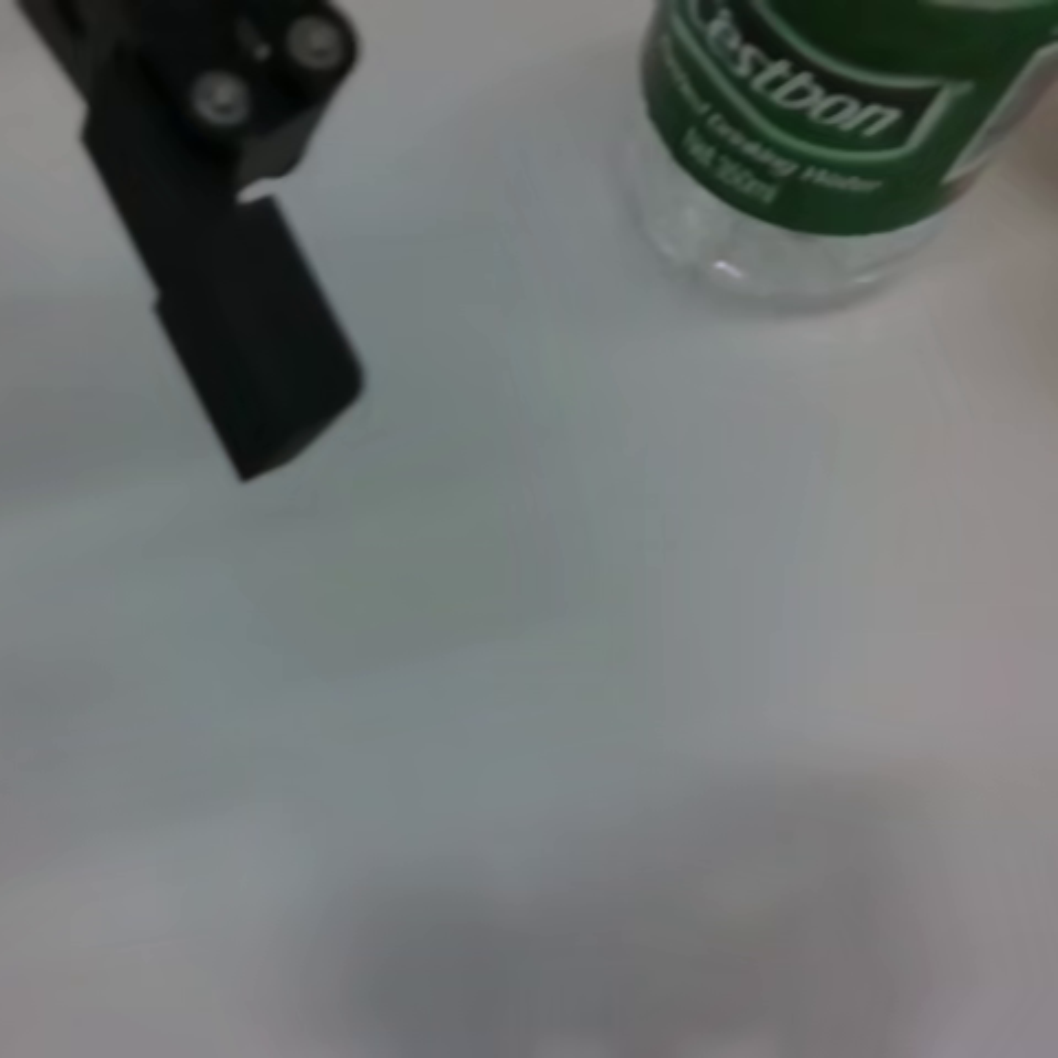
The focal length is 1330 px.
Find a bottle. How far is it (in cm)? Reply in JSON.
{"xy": [838, 122], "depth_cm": 18.7}
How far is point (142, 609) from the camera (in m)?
0.220
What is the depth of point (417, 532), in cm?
22.5
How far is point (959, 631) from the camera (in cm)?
22.2
